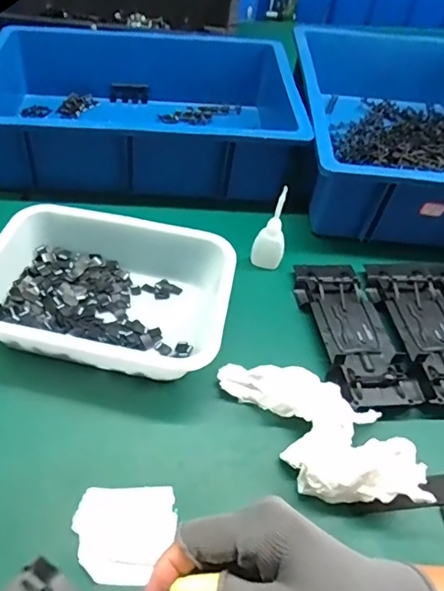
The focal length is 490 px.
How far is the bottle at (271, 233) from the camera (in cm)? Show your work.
Edge pixels: (285, 185), (264, 269)
Physical size ≈ 9.9 cm
Size in the image = sqrt((285 - 264)^2 + (269 - 185)^2) = 87 px
Depth = focal length * physical size / size in the image = 490 * 9.9 / 87 = 55.8 cm
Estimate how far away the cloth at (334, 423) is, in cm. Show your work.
Edge pixels: (222, 366), (433, 502)
Physical size ≈ 22.4 cm
Size in the image = sqrt((433 - 222)^2 + (502 - 366)^2) = 251 px
Depth = focal length * physical size / size in the image = 490 * 22.4 / 251 = 43.7 cm
